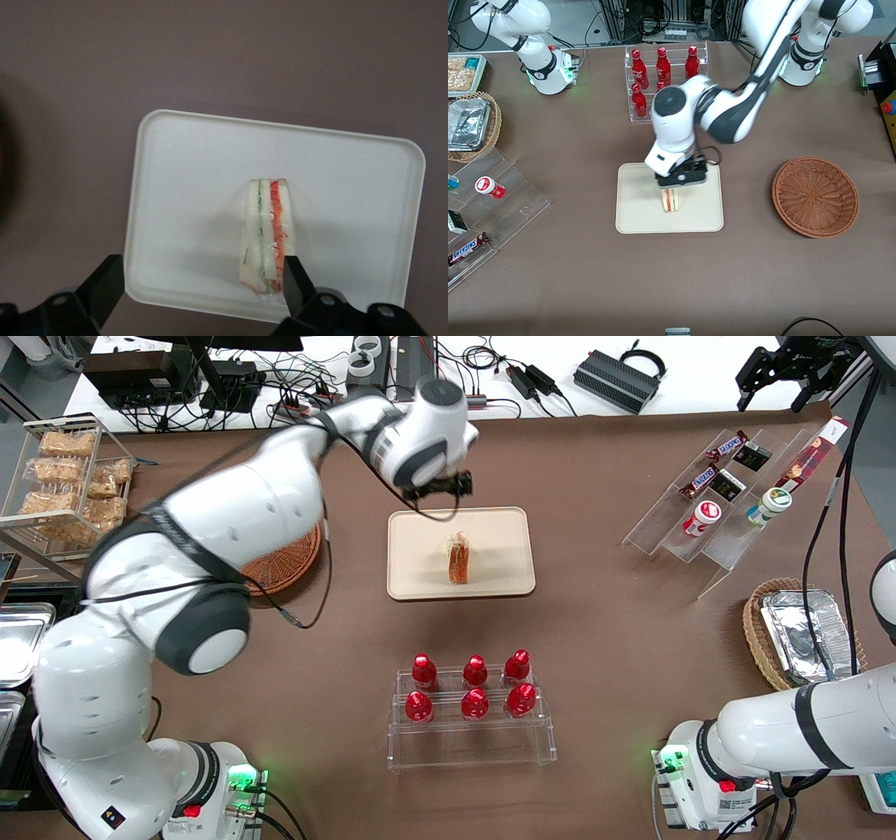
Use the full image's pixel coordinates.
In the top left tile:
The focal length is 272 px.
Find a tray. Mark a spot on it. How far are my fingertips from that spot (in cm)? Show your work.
Where the fingertips would meet: at (205, 258), depth ~ 16.3 cm
Tray: at (189, 182), depth ~ 36.7 cm
Ahead = object depth - fingertip depth = 36.7 - 16.3 = 20.4 cm
Right of the fingertips ~ -3.7 cm
Down from the fingertips ~ -3.8 cm
Straight-line distance = sqrt(ahead**2 + right**2 + down**2) = sqrt(20.4**2 + (-3.7)**2 + (-3.8)**2) = 21.1 cm
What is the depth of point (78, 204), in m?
0.377
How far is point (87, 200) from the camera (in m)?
0.377
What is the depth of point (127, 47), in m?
0.368
